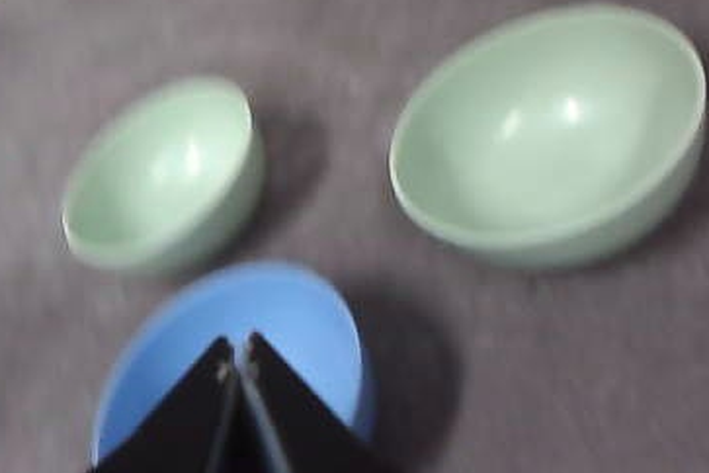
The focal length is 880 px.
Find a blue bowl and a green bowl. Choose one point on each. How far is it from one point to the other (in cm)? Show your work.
Blue bowl: pixel (278, 300), depth ≈ 42.5 cm
Green bowl: pixel (547, 143), depth ≈ 44.6 cm
Offset across the image ≈ 15.7 cm
Depth offset = 44.6 - 42.5 = 2.1 cm
Distance = sqrt(offset across the image^2 + depth offset^2) = sqrt(15.7^2 + 2.1^2) = 15.8 cm
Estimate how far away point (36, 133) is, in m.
0.759
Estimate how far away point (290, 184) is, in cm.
54.0
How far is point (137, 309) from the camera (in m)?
0.543
